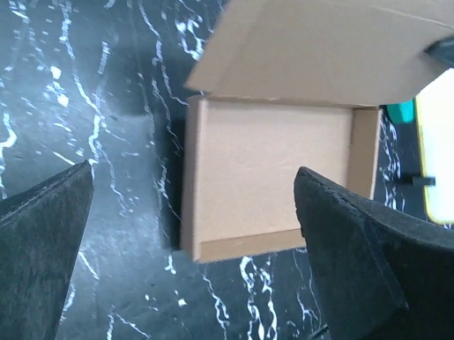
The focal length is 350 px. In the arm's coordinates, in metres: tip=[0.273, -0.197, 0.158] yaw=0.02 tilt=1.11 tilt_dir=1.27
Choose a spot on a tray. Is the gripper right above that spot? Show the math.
Tray: pixel (272, 168)
Going straight down, the gripper lands at: (93, 177)
Offset right in the picture ≈ 0.166 m
Offset up in the picture ≈ 0.011 m
Picture right, in the arm's axes = (cos(yaw), sin(yaw)) = (cos(0.02), sin(0.02)) = (1.000, 0.020)
Picture up, in the arm's axes = (-sin(yaw), cos(yaw)) = (-0.020, 1.000)
Move = offset right × picture right + offset up × picture up = 0.166 × (1.000, 0.020) + 0.011 × (-0.020, 1.000) = (0.166, 0.014) m
Goal = tip + move = (0.273, -0.197) + (0.166, 0.014) = (0.439, -0.183) m
Distance to move = √(0.166² + 0.014²) = 0.167 m
Lined up (within 0.02 m)? 0.167 ≥ 0.02, so no
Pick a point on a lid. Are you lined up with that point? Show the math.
Lid: pixel (334, 32)
Going straight down, the gripper lands at: (93, 177)
Offset right in the picture ≈ 0.116 m
Offset up in the picture ≈ 0.097 m
Picture right, in the arm's axes = (cos(yaw), sin(yaw)) = (cos(0.02), sin(0.02)) = (1.000, 0.020)
Picture up, in the arm's axes = (-sin(yaw), cos(yaw)) = (-0.020, 1.000)
Move = offset right × picture right + offset up × picture up = 0.116 × (1.000, 0.020) + 0.097 × (-0.020, 1.000) = (0.114, 0.099) m
Goal = tip + move = (0.273, -0.197) + (0.114, 0.099) = (0.387, -0.098) m
Distance to move = √(0.114² + 0.099²) = 0.151 m
Lined up (within 0.02 m)? 0.151 ≥ 0.02, so no
